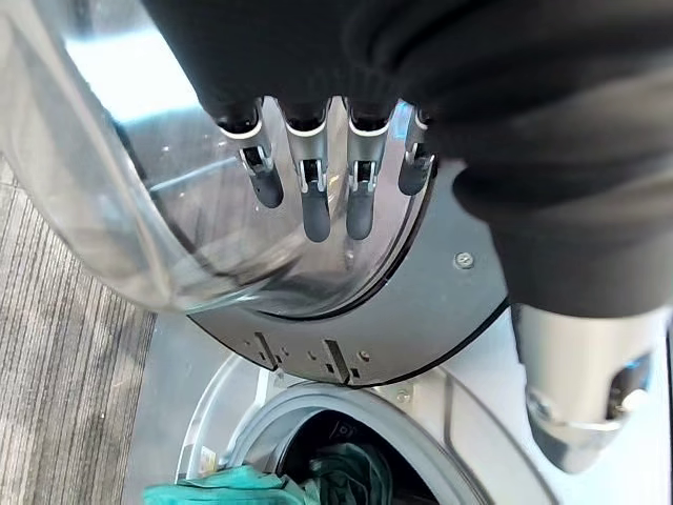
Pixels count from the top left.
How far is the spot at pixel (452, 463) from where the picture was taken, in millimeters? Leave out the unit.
258
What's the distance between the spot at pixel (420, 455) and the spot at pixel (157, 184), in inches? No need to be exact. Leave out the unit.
11
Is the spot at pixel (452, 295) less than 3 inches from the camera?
No.
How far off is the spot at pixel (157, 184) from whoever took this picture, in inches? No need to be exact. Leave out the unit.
8
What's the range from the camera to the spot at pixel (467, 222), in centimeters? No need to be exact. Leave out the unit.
17
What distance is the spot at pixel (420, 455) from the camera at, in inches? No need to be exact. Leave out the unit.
11
